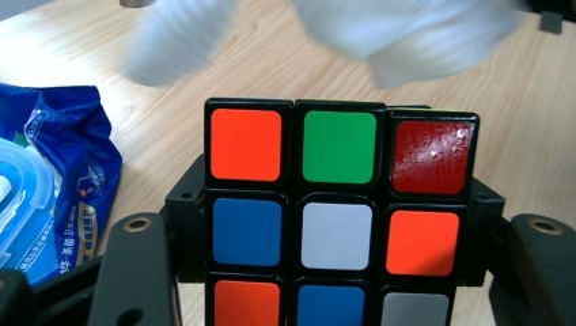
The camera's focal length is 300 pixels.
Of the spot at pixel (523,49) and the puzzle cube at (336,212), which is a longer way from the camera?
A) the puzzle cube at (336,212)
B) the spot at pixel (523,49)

B)

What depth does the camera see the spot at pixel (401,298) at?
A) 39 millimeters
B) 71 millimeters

B)

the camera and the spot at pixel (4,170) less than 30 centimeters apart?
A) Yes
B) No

A)

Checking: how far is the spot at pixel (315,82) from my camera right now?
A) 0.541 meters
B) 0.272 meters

B)

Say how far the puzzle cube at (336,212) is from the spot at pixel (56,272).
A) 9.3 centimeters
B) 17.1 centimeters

B)

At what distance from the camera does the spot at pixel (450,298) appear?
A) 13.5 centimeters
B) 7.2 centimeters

B)

